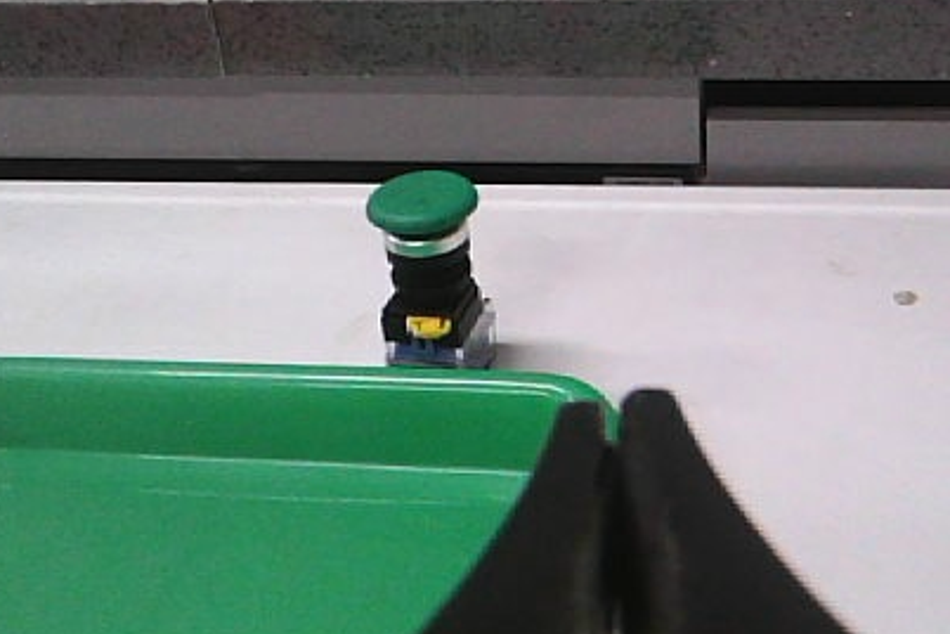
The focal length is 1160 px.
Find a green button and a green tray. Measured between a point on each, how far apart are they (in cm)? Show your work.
Green button: pixel (426, 204), depth ≈ 39.4 cm
Green tray: pixel (121, 559), depth ≈ 35.6 cm
Gap across the image ≈ 13.7 cm
Depth gap = 39.4 - 35.6 = 3.8 cm
Total distance = sqrt(gap across the image^2 + depth gap^2) = sqrt(13.7^2 + 3.8^2) = 14.2 cm
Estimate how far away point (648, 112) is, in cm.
55.3
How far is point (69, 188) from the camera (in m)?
0.586
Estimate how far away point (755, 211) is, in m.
0.535
